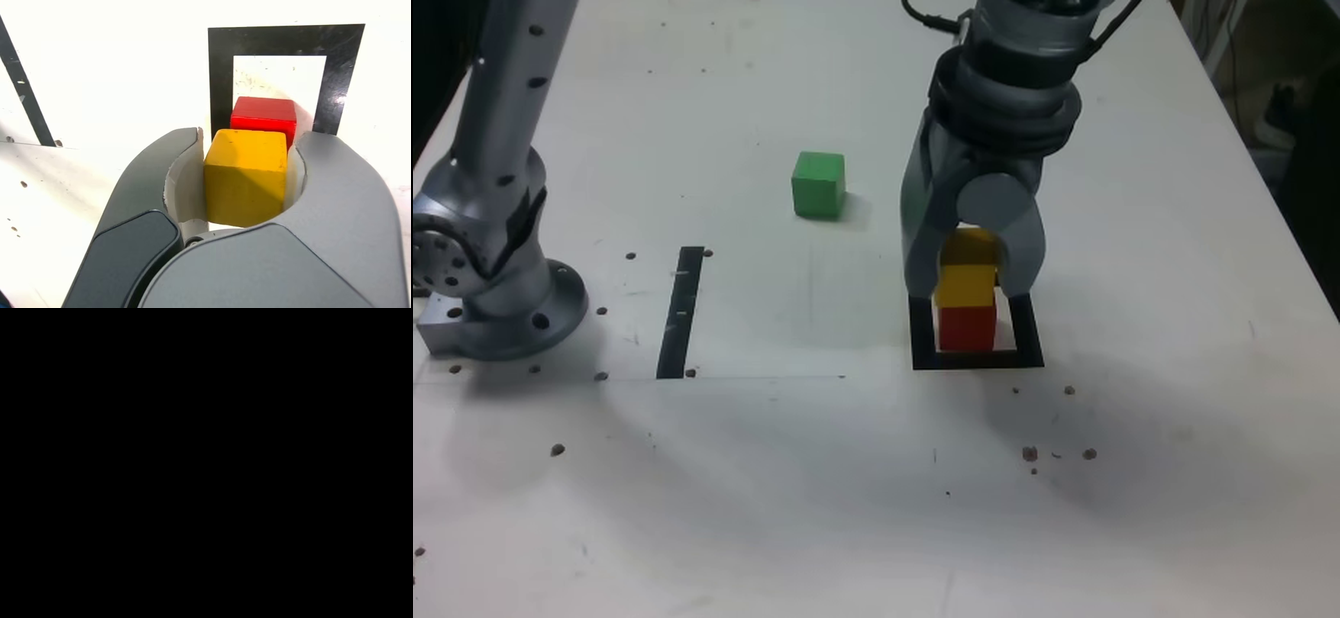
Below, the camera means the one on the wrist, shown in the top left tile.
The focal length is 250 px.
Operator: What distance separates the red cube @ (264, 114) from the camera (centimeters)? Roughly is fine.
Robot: 16 cm
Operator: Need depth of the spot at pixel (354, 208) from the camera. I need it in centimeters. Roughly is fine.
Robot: 7 cm
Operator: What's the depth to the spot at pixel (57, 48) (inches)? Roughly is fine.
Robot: 8 in
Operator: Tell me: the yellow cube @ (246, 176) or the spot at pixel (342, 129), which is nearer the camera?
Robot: the yellow cube @ (246, 176)
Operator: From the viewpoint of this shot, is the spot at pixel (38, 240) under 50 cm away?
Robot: yes
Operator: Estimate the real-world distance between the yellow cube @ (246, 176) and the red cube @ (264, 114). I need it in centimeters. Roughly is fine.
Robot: 6 cm
